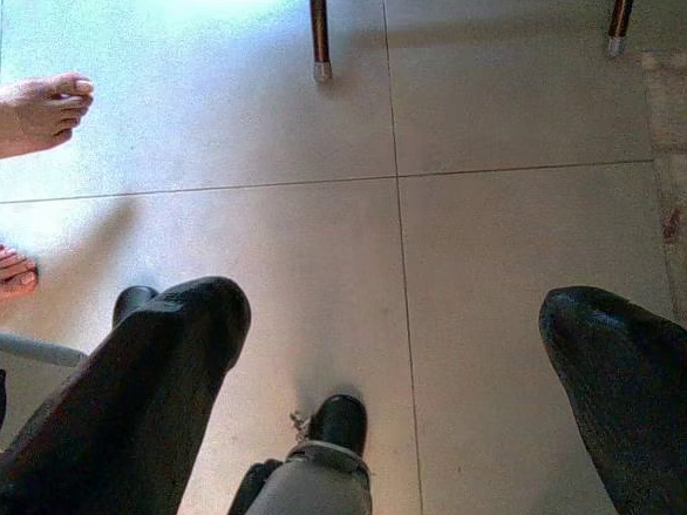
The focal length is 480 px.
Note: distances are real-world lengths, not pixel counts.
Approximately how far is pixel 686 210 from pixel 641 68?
8.22 inches

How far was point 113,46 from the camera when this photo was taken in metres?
0.70

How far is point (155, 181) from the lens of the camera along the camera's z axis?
67.8 centimetres

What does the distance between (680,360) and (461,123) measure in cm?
63.9

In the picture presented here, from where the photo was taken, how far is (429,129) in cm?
66.3

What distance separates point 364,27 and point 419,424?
557 mm

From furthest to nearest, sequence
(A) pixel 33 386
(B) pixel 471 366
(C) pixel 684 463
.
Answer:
(B) pixel 471 366
(A) pixel 33 386
(C) pixel 684 463

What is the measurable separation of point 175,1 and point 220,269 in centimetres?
40.8

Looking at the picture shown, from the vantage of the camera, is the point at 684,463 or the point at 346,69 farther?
the point at 346,69

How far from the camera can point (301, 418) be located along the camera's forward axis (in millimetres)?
629

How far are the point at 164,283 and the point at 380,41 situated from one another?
1.504ft

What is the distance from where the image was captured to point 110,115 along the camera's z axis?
2.275 ft

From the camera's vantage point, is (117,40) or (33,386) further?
(117,40)

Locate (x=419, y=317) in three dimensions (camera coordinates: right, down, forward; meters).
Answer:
(0.100, 0.080, 0.635)

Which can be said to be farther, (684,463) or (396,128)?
(396,128)

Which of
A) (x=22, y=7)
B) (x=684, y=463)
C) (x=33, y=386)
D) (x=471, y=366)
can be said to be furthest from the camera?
(x=22, y=7)

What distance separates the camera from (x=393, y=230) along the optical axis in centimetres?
65.0

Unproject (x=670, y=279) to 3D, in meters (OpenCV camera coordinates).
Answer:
(0.440, 0.030, 0.632)

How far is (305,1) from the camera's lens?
2.267 feet

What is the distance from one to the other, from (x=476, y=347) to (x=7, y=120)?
610 millimetres

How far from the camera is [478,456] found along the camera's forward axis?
2.017 ft

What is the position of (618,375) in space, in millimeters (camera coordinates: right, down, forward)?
(44, 19, 75)

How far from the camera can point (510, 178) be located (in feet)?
2.14
